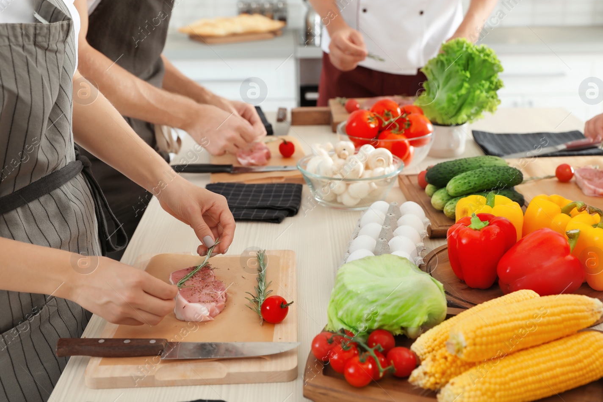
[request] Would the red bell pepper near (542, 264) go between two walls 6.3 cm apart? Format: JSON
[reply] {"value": false}
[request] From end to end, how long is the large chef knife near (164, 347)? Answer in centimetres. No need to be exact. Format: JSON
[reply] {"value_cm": 30}
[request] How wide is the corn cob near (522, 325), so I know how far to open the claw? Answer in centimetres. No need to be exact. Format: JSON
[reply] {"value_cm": 5}
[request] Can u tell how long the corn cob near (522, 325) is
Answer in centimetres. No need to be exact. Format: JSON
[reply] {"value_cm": 19}
